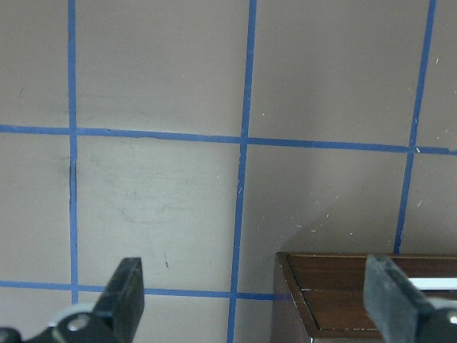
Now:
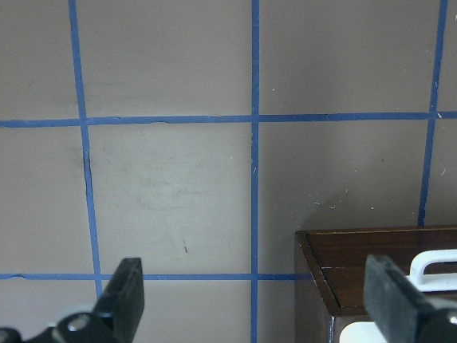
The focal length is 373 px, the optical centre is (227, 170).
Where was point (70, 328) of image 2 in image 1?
on the gripper
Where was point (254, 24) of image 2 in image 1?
[249, 50]
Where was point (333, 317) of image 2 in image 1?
[312, 338]
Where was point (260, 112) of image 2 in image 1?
[249, 135]
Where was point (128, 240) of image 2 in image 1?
[109, 252]
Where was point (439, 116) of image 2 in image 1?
[418, 150]
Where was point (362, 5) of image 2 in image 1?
[352, 41]
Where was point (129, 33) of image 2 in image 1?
[127, 49]
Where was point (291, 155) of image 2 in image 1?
[276, 177]
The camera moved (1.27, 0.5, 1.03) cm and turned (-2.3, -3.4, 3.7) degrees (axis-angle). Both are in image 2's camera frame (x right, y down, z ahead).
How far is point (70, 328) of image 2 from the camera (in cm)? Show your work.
Match in image 1: it moves with the camera, so can't triangulate
Depth ≈ 9.5 cm
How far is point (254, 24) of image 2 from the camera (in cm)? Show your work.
Match in image 1: (249, 50)
Lens distortion: small
Without the rotation = (249, 50) rotated by (2.3, 3.4, -3.7) degrees = (263, 31)
Disparity in x = 263 − 254 = 9 px, too small to triangulate
Depth ≈ 48.8 cm
